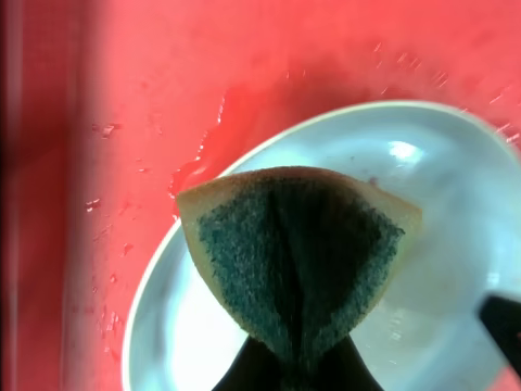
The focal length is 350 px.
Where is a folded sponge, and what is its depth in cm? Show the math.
Position in the image: (299, 255)
Edges: (217, 179), (374, 304)
Apparent size = √((374 - 217)² + (304 - 179)²) = 201 px
Physical size ≈ 4.4 cm
Distance from the camera = focal length · physical size / apparent size = 350 · 4.4 / 201 = 7.7 cm
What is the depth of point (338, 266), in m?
0.074
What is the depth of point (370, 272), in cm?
7.2
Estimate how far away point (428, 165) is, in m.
0.155
